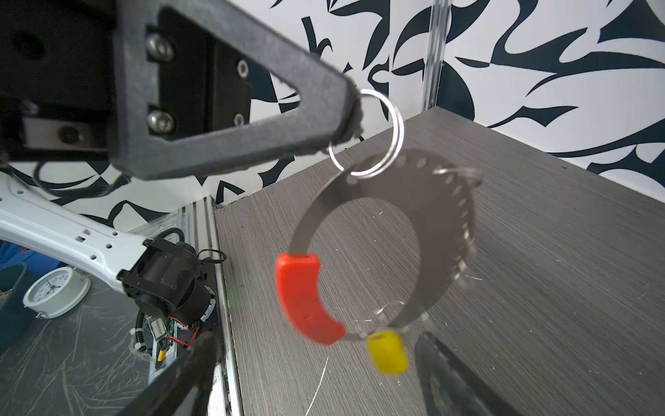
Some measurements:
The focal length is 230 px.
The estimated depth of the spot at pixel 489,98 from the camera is 59 centimetres.
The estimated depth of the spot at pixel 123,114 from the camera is 8 centimetres.
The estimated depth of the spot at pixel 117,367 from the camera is 37 centimetres.
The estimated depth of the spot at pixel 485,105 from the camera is 61 centimetres.
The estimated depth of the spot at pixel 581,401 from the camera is 25 centimetres.
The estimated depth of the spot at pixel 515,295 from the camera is 33 centimetres.
